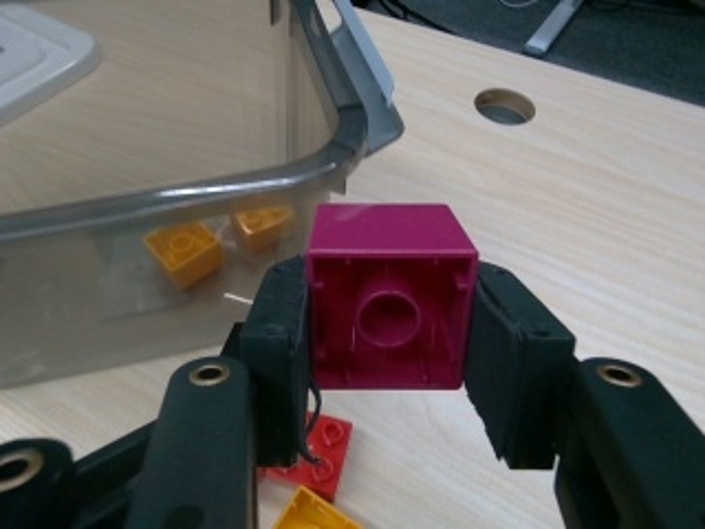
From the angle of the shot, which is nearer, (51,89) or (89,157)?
(89,157)

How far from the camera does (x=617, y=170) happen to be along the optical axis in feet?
1.166

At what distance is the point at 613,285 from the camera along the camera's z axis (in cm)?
29.4

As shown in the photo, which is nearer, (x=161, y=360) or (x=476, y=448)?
(x=476, y=448)

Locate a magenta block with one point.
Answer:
(391, 300)

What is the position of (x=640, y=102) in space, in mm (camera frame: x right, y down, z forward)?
(244, -138, 409)

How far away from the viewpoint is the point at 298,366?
76 millimetres

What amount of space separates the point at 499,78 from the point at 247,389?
1.390 feet

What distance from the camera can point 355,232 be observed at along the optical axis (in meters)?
0.097

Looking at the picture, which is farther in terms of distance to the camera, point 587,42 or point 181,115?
point 587,42

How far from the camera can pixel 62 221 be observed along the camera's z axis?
0.459ft

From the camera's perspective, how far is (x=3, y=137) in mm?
327

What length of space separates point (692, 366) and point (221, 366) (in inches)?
11.23

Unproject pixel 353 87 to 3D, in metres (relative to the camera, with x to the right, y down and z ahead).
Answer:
(0.000, -0.068, 0.184)

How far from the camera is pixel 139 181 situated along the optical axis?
0.312m

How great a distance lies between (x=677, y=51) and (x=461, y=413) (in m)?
1.949

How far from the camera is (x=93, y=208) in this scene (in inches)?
5.60

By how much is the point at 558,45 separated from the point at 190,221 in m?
1.847
